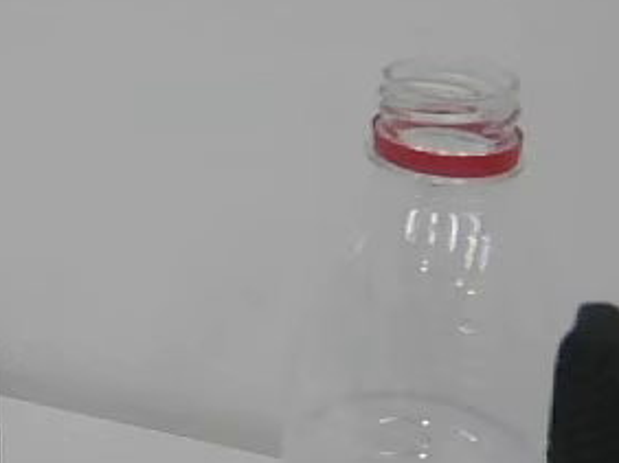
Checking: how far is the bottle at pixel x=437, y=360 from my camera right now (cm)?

24.1

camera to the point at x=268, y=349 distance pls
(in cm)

47.1

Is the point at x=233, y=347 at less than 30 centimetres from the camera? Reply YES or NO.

NO

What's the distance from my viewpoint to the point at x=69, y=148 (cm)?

45.7

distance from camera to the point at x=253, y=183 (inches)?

17.3

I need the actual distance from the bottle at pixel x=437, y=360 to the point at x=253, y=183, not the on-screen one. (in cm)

21.0

